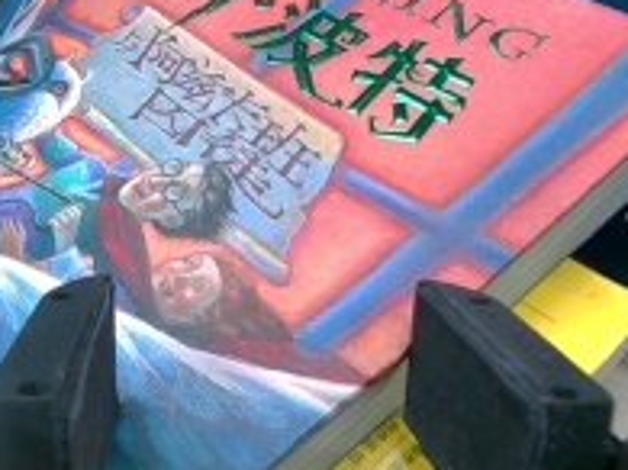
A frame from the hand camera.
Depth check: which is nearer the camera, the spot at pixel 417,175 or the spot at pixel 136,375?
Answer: That would be the spot at pixel 136,375.
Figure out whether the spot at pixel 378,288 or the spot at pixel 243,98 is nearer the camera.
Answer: The spot at pixel 378,288, it seems.
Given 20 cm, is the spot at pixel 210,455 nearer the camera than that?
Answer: yes
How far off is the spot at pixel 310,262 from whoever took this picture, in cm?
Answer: Around 10 cm.
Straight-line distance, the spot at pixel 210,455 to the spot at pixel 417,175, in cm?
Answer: Close to 6 cm.
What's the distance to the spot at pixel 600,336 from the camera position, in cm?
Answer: Maybe 11 cm.
